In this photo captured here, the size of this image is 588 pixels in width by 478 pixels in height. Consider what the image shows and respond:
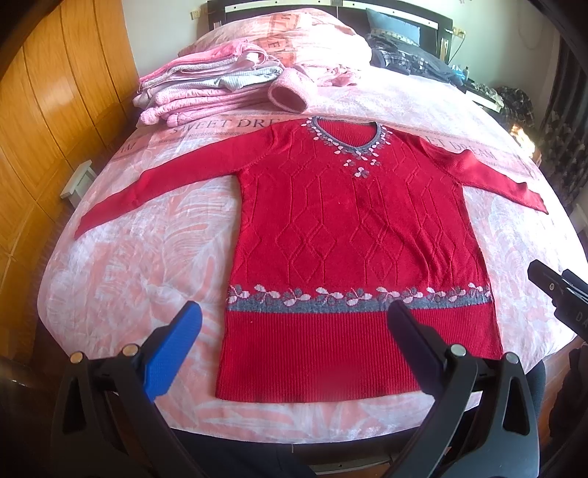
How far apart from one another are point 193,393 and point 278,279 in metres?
0.180

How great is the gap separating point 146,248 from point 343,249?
309 millimetres

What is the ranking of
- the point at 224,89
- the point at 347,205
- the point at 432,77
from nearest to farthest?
the point at 347,205
the point at 224,89
the point at 432,77

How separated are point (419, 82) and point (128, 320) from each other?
4.671 ft

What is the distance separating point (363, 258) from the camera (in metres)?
0.294

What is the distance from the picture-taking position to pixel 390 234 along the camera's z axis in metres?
0.313

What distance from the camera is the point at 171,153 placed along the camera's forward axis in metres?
0.459

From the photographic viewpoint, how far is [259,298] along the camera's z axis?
0.876 ft

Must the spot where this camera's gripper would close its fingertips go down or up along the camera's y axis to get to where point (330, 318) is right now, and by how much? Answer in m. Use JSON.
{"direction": "down", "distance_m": 0.056}

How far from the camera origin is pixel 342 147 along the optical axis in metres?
0.433

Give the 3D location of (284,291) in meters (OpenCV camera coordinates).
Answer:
(-0.013, 0.061, 0.273)

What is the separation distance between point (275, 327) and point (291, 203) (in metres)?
0.189

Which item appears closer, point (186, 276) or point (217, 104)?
point (186, 276)

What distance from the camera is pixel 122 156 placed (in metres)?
0.520

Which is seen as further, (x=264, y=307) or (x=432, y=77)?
(x=432, y=77)

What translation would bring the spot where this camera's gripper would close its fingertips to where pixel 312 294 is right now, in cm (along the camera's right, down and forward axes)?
(2.2, 3.0, 13.9)

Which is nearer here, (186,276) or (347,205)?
(186,276)

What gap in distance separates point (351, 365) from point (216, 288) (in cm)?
19.2

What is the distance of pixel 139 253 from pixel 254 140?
1.089 ft

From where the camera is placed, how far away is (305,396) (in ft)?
0.659

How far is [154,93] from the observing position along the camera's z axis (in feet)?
1.545

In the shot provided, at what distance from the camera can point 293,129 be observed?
1.567ft

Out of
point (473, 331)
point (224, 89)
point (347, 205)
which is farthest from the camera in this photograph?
point (224, 89)

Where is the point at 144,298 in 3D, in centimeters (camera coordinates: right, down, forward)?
(-21.8, 8.3, 26.5)

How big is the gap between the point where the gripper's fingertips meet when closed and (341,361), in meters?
0.145

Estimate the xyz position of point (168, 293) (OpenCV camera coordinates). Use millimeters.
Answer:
(-175, 72, 272)

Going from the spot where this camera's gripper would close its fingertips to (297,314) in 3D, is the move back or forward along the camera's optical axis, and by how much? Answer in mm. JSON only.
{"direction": "forward", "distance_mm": 125}
